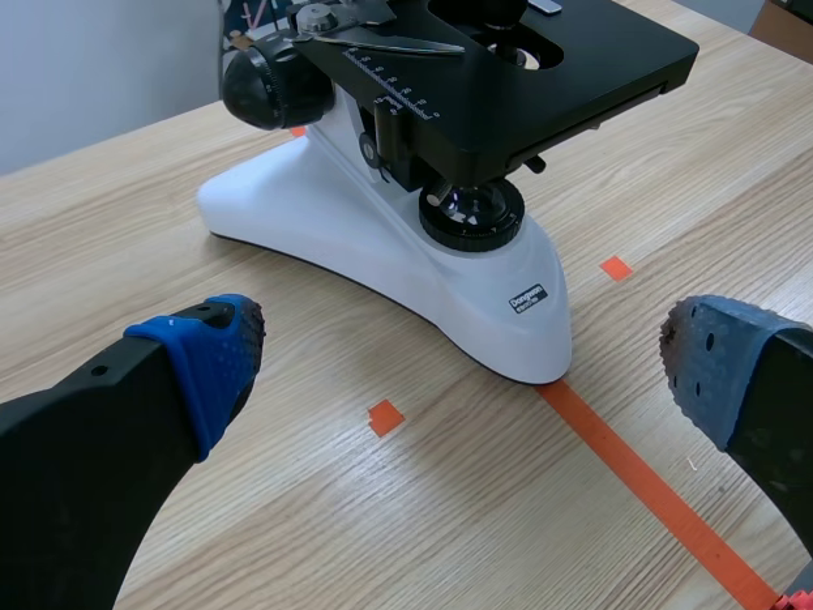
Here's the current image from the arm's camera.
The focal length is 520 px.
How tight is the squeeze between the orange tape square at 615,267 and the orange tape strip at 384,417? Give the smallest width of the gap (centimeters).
19.6 cm
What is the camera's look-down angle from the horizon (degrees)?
52 deg
